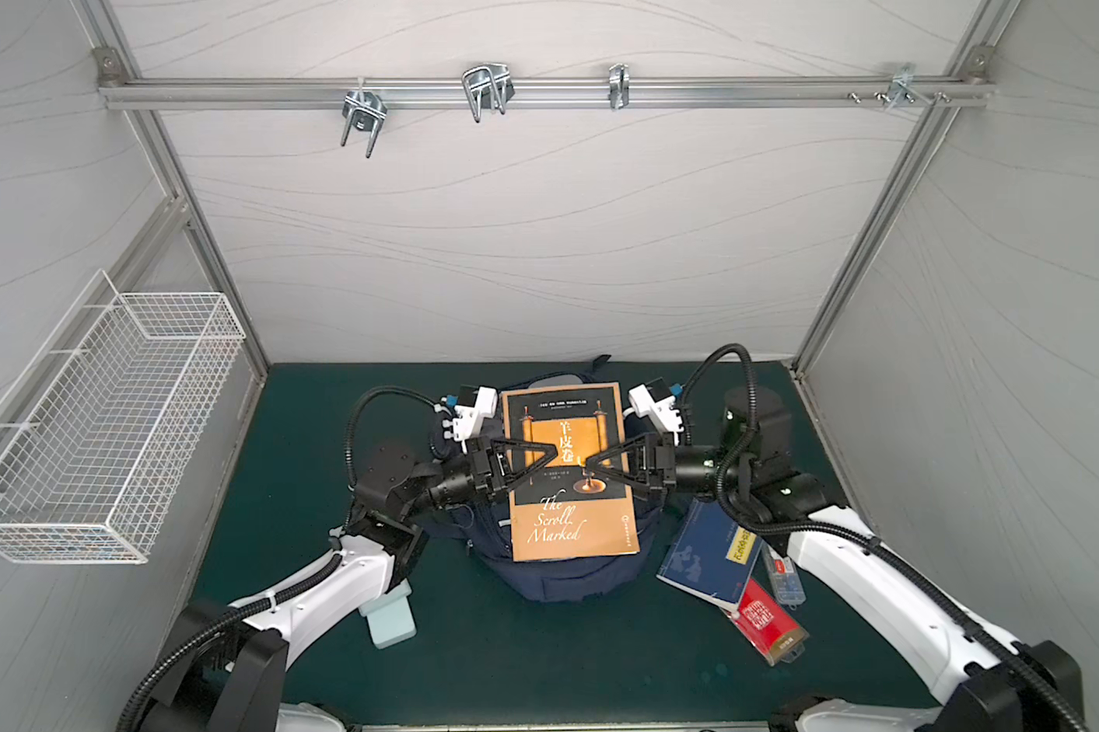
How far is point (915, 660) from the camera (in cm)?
47.2
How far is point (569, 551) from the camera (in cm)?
65.6
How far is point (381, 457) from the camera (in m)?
0.607
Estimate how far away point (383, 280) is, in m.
1.099
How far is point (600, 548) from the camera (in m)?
0.658
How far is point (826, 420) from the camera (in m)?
1.212
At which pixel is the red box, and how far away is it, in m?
(770, 627), 0.880 m
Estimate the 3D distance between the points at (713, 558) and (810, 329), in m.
0.582
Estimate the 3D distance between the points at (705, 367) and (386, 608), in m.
0.579
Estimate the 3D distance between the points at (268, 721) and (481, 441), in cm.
33.8
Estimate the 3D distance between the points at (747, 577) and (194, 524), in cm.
96.0
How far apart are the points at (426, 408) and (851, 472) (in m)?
0.891
